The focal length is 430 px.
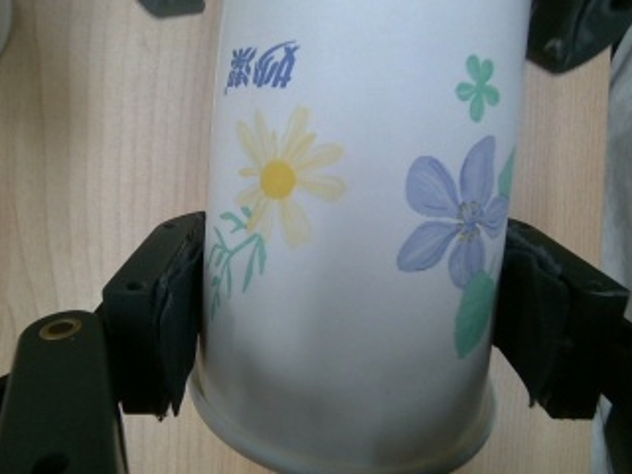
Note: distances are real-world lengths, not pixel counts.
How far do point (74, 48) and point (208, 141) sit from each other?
68 mm

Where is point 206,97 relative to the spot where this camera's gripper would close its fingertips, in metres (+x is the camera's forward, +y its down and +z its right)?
(0.068, -0.061, -0.051)

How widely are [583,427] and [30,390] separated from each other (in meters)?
0.23

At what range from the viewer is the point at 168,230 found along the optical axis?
0.268 ft

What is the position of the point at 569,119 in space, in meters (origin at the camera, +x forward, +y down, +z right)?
(0.199, -0.053, 0.115)

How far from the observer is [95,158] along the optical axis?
0.17 meters

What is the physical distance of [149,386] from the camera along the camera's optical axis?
6.2cm

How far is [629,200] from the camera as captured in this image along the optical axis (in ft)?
0.68

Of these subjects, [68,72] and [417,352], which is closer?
[417,352]

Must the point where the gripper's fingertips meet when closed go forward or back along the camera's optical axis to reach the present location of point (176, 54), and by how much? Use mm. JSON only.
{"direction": "forward", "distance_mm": 66}

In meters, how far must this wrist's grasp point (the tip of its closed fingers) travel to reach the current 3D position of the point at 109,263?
0.11

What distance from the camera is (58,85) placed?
0.17 meters

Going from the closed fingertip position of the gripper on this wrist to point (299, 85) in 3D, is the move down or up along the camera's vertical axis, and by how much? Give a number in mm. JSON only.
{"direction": "up", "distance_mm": 22}

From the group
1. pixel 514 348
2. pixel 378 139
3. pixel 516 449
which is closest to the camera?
pixel 378 139

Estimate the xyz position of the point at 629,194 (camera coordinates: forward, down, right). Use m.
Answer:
(0.206, -0.020, 0.146)

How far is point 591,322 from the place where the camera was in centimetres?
6.0

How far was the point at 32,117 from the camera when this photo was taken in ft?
0.56

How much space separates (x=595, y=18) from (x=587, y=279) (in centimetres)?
3.8

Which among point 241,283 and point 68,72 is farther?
point 68,72

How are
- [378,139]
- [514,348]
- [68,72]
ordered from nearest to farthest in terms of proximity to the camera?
[378,139], [514,348], [68,72]

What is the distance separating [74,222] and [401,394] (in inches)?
6.38

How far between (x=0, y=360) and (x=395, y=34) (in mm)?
198

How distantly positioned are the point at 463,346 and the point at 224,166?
44 millimetres

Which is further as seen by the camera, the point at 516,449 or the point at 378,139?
the point at 516,449

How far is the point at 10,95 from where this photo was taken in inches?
6.72

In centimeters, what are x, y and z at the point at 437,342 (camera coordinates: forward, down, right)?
(6.1, 1.5, 1.7)

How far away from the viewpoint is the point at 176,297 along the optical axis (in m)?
0.07
